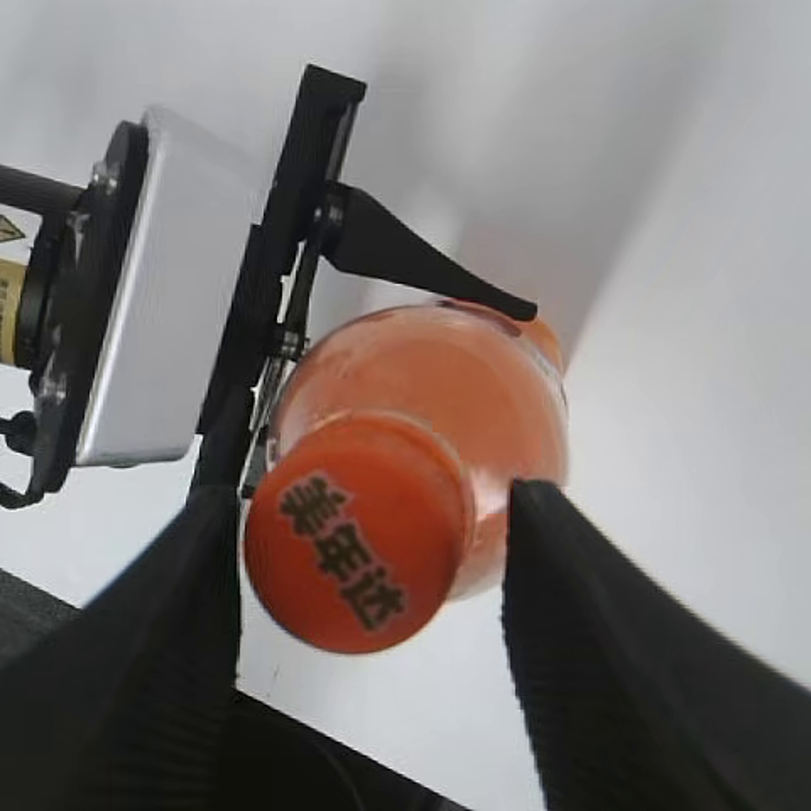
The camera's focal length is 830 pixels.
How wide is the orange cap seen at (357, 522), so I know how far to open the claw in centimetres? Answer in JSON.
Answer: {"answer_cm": 3.3}
